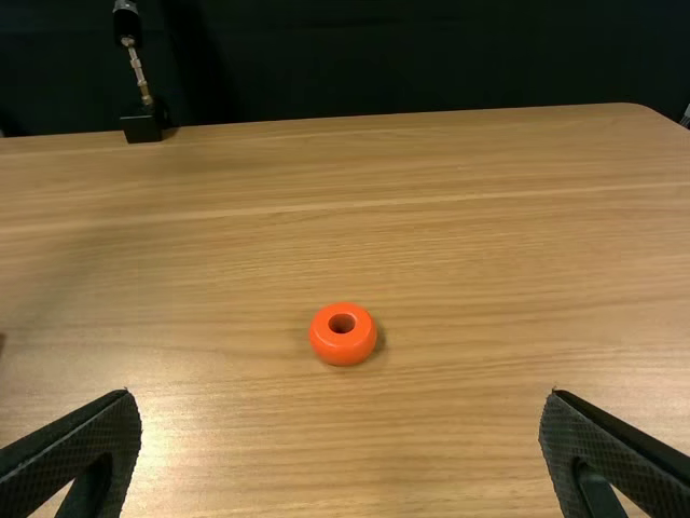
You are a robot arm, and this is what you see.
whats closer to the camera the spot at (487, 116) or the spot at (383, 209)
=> the spot at (383, 209)
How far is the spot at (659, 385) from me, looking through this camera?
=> 24.7 cm
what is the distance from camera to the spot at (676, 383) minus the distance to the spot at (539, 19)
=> -37.0 cm
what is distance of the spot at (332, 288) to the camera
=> 32.3 cm
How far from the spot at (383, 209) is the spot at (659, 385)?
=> 24.9 cm
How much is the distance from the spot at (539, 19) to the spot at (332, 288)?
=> 57.0 cm
